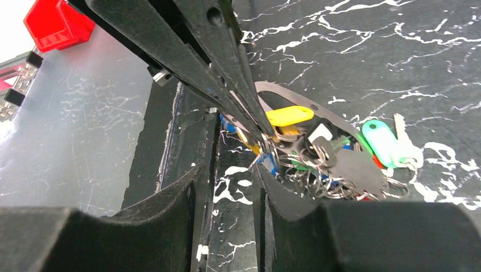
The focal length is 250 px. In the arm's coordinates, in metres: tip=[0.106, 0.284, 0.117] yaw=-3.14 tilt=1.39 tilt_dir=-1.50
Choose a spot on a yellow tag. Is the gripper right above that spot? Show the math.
Yellow tag: pixel (286, 116)
Going straight down, the gripper lands at: (271, 206)
Gap right in the picture ≈ 0.035 m
Gap up in the picture ≈ 0.042 m
Picture right, in the arm's axes = (cos(yaw), sin(yaw)) = (cos(-3.14), sin(-3.14)) = (-1.000, -0.002)
Picture up, in the arm's axes = (-sin(yaw), cos(yaw)) = (0.002, -1.000)
Move = gap right × picture right + gap up × picture up = 0.035 × (-1.000, -0.002) + 0.042 × (0.002, -1.000) = (-0.035, -0.042) m
Goal = tip + move = (0.106, 0.284) + (-0.035, -0.042) = (0.071, 0.242) m
Length of the move = √((-0.035)² + (-0.042)²) = 0.055 m
Lined up (within 0.02 m)? 0.055 ≥ 0.02, so no
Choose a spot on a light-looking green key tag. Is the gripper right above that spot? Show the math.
Light-looking green key tag: pixel (378, 134)
Going straight down, the gripper lands at: (271, 206)
Gap right in the picture ≈ 0.104 m
Gap up in the picture ≈ 0.053 m
Picture right, in the arm's axes = (cos(yaw), sin(yaw)) = (cos(-3.14), sin(-3.14)) = (-1.000, -0.002)
Picture up, in the arm's axes = (-sin(yaw), cos(yaw)) = (0.002, -1.000)
Move = gap right × picture right + gap up × picture up = 0.104 × (-1.000, -0.002) + 0.053 × (0.002, -1.000) = (-0.104, -0.053) m
Goal = tip + move = (0.106, 0.284) + (-0.104, -0.053) = (0.002, 0.231) m
Length of the move = √((-0.104)² + (-0.053)²) = 0.117 m
Lined up (within 0.02 m)? 0.117 ≥ 0.02, so no
